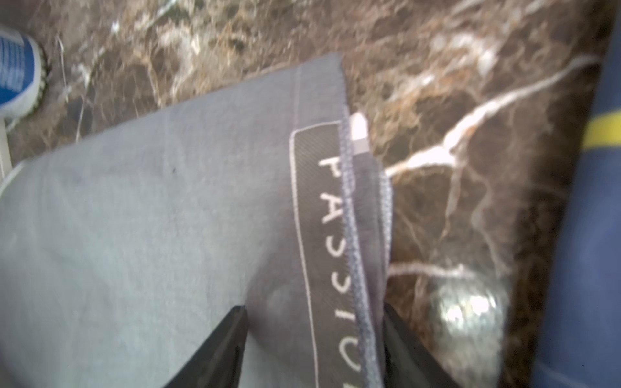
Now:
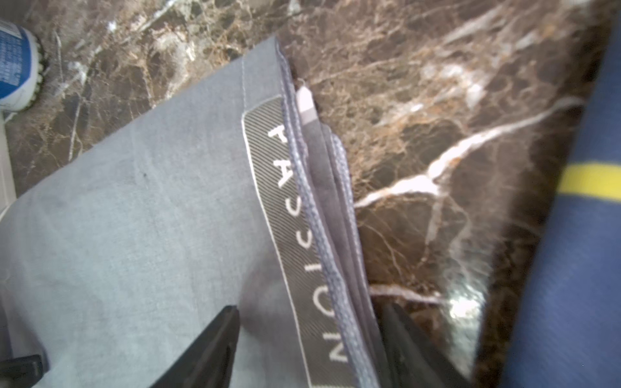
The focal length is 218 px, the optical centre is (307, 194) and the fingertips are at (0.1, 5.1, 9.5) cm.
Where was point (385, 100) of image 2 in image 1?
[396, 75]
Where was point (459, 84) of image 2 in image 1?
[470, 53]
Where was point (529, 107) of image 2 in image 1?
[544, 69]
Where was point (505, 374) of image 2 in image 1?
[541, 346]
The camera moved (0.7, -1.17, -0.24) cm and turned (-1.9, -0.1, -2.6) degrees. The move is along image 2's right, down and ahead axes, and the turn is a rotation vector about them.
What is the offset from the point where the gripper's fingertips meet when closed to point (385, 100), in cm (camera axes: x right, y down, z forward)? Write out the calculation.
Match in image 1: (396, 75)
Lens distortion: small
Without the rotation = (396, 75) rotated by (1.9, 0.1, 2.6) degrees = (404, 70)
Shift in y = 70 - 100 = -30 px
Pixels from centre = 70 - 194 = -124 px
Depth = (focal length * move down - pixels from centre * move ahead) / shift = (218 * (-1.17) - (-124) * (-0.24)) / (-30) = (-255.06 - 29.76) / (-30) = -284.82 / (-30) = 9.5 cm
Right of the camera ≈ 3.4 cm
Down from the camera ≈ -3.8 cm
From the fingertips = (right, down, depth) - fingertips = (3.4, -3.8, 9.5) - (0.1, 5.1, 9.5) = (3.3, -8.9, 0.0) cm
Between the fingers? no
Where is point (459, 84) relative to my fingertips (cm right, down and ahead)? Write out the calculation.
Match in image 1: (470, 53)
Lens distortion: small
Without the rotation = (470, 53) rotated by (1.9, 0.1, 2.6) degrees = (481, 50)
Shift in y = 50 - 84 = -34 px
Pixels from centre = 50 - 194 = -144 px
Depth = (focal length * move down - pixels from centre * move ahead) / shift = (218 * (-1.17) - (-144) * (-0.24)) / (-34) = (-255.06 - 34.56) / (-34) = -289.62 / (-34) = 8.5 cm
Right of the camera ≈ 5.9 cm
Down from the camera ≈ -4.0 cm
From the fingertips = (right, down, depth) - fingertips = (5.9, -4.0, 8.5) - (0.1, 5.1, 9.5) = (5.8, -9.1, -1.0) cm
Between the fingers? no
